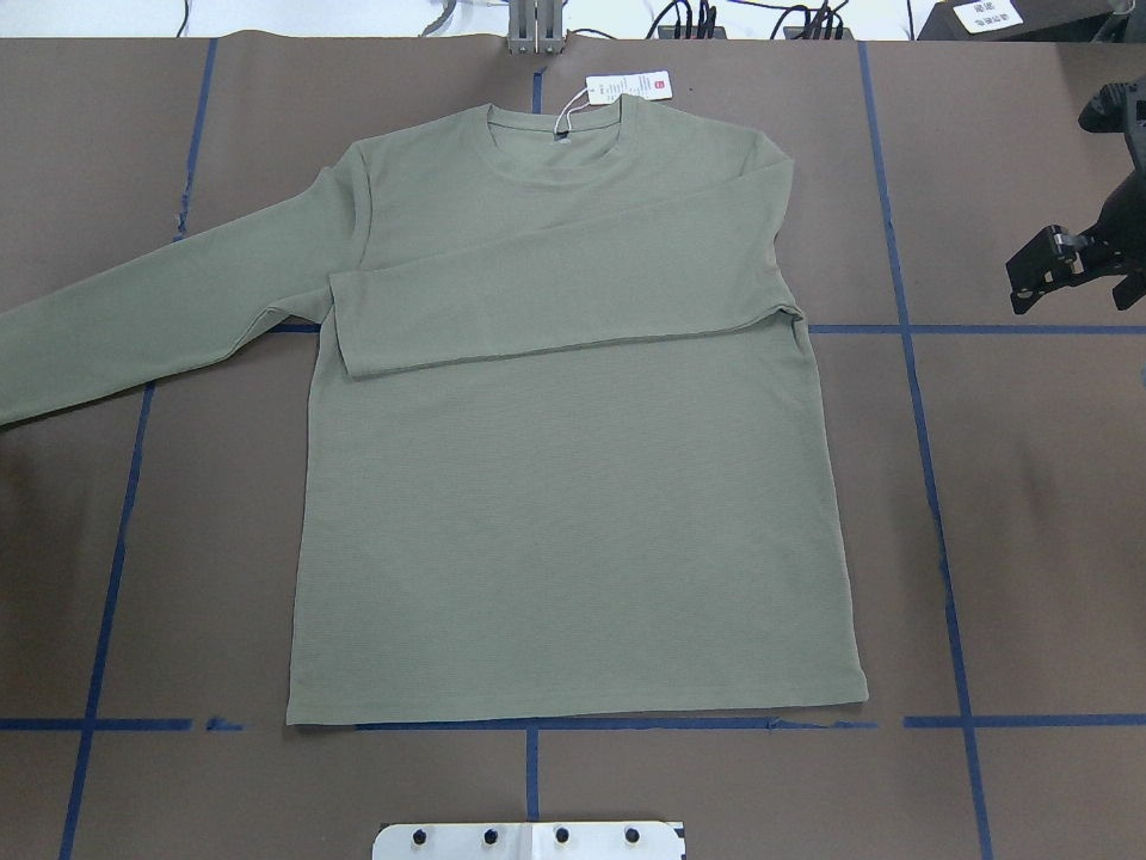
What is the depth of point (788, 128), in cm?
99.4
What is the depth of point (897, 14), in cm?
120.2
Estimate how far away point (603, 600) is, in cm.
79.7
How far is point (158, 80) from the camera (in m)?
1.016
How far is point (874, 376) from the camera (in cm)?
88.7
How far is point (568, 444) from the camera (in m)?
0.850
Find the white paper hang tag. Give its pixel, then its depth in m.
(651, 84), 1.018 m
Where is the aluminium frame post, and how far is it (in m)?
(533, 26), 0.989 m
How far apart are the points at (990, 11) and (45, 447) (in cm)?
127.0
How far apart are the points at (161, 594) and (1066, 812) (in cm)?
84.7
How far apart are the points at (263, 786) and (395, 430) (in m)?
0.348
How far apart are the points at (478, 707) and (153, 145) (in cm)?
74.5
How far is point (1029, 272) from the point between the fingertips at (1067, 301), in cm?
10.0
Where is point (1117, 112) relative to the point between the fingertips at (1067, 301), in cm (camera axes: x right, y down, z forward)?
-4.0, -11.9, -12.5
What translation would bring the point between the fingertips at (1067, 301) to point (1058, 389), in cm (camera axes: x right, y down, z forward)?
8.1, 7.1, 14.8
